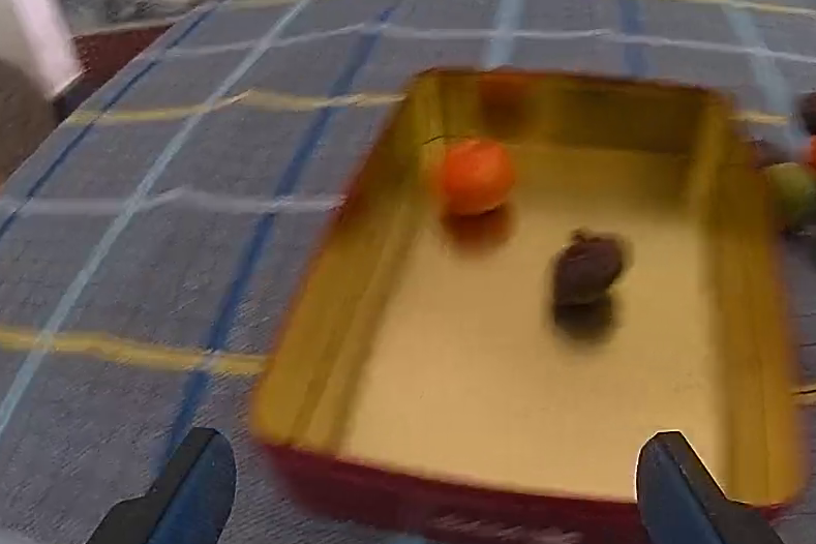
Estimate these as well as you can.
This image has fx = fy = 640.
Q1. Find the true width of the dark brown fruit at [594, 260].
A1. Roughly 0.029 metres

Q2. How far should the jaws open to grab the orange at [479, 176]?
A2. Roughly 0.038 metres

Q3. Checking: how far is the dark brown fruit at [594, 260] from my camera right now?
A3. Roughly 0.265 metres

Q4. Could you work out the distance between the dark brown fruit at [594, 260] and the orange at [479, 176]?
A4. Roughly 0.073 metres

